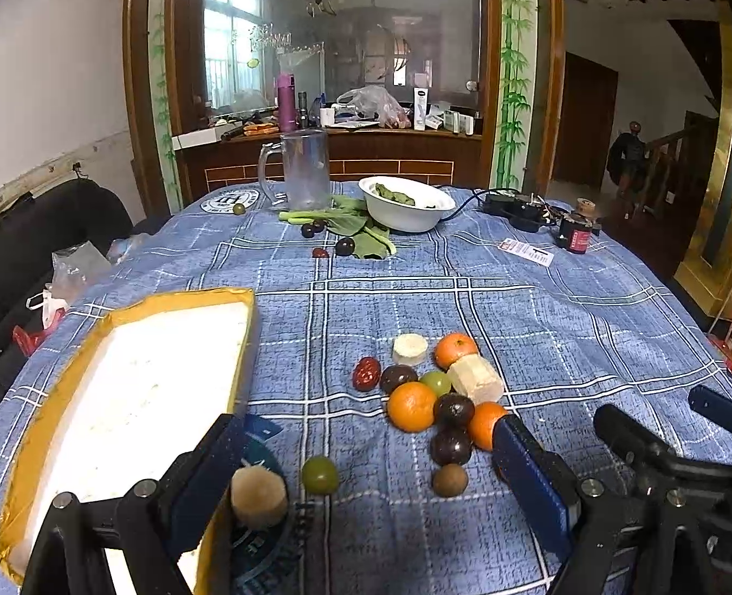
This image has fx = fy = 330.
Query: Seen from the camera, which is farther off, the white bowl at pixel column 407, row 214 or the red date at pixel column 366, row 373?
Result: white bowl
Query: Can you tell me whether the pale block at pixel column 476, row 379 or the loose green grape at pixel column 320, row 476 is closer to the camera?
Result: loose green grape
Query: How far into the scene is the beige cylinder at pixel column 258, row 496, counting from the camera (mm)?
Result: 150
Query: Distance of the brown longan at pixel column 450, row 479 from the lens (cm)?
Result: 17.1
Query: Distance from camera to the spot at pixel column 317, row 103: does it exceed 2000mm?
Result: no
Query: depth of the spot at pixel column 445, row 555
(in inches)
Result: 5.7
